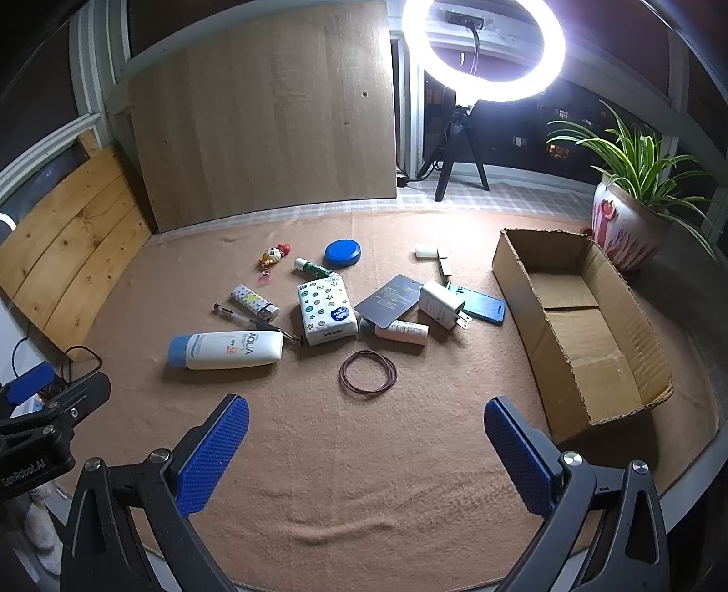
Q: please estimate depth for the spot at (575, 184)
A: About 55.7 cm.
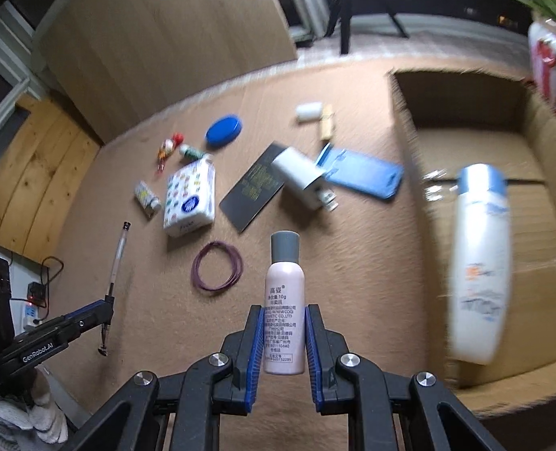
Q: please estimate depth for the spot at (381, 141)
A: About 22.0 cm.
